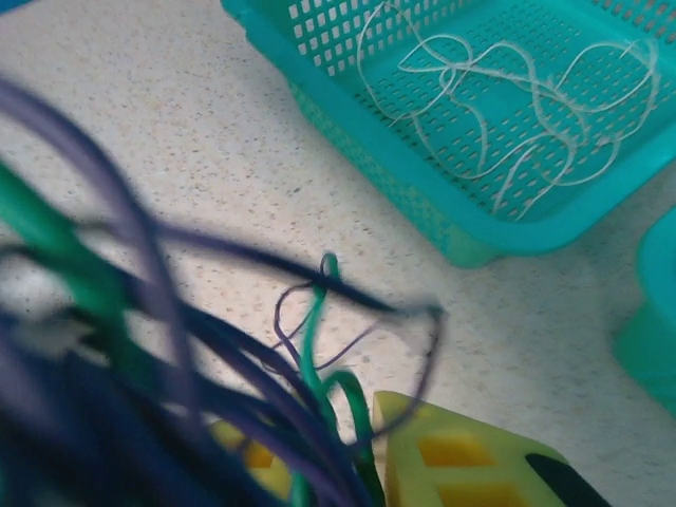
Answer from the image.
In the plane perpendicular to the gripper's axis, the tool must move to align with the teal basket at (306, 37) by 1.1 inches left and 3.3 inches up.
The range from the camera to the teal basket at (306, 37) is 12.2 inches.
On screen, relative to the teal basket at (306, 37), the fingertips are lower.
